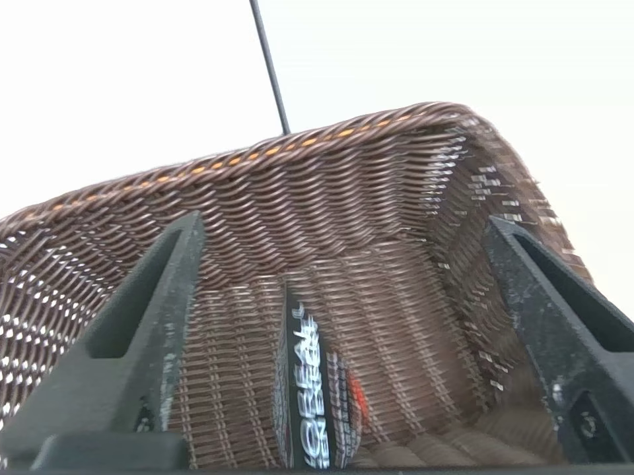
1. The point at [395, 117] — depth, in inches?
The point at [395, 117] appears at a camera distance of 9 in.
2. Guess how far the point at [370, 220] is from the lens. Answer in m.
The point at [370, 220] has a depth from the camera of 0.29 m.
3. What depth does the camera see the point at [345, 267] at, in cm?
The estimated depth of the point at [345, 267] from the camera is 30 cm.
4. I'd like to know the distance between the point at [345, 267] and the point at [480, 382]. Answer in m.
The point at [345, 267] and the point at [480, 382] are 0.11 m apart.
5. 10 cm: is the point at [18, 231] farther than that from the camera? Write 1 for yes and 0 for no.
1
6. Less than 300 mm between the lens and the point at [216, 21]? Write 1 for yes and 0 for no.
1
